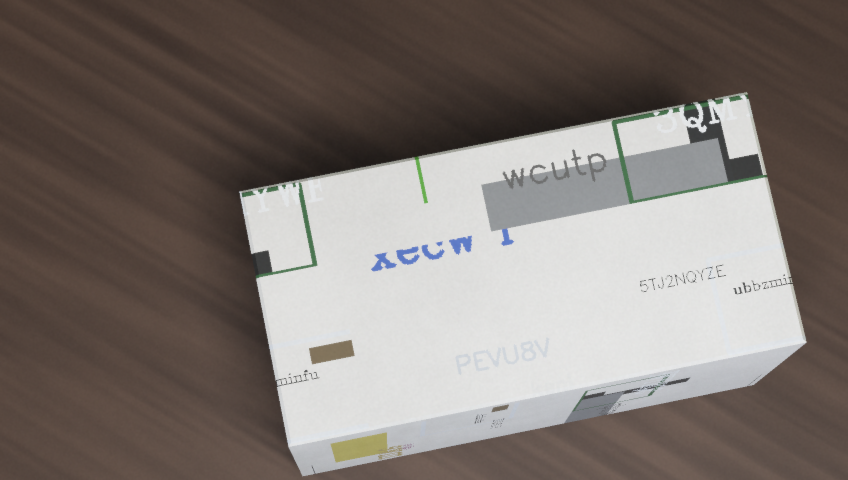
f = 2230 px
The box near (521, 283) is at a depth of 50.5 centimetres.
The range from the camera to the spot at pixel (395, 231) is 50.7 centimetres.
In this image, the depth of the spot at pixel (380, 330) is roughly 50.3 centimetres.
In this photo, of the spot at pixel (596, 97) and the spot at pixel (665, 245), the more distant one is the spot at pixel (596, 97).
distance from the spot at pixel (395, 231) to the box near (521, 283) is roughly 3.1 centimetres
